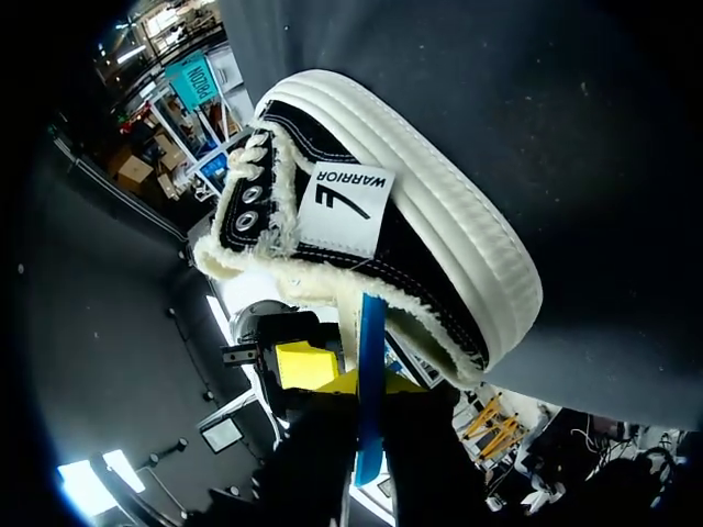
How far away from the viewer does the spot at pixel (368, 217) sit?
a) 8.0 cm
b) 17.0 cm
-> a
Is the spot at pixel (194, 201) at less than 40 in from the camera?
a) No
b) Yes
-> a
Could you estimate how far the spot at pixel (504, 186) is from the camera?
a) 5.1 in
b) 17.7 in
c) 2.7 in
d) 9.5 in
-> c
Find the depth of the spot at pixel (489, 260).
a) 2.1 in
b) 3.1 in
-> b
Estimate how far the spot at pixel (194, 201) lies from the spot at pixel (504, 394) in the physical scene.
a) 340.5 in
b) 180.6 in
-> b
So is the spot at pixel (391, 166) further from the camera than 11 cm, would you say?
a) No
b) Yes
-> a
